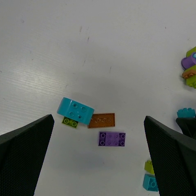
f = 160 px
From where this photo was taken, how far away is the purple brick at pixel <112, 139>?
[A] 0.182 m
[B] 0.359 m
[B]
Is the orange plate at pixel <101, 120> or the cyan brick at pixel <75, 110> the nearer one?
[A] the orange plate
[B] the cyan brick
[B]
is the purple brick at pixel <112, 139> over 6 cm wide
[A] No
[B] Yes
[A]
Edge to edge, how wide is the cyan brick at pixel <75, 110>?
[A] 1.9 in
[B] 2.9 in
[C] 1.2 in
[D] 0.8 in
[C]
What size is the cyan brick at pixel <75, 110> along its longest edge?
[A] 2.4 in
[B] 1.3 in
[A]
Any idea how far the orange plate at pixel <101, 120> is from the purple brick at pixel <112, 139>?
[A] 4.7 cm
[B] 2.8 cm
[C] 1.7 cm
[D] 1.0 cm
[A]
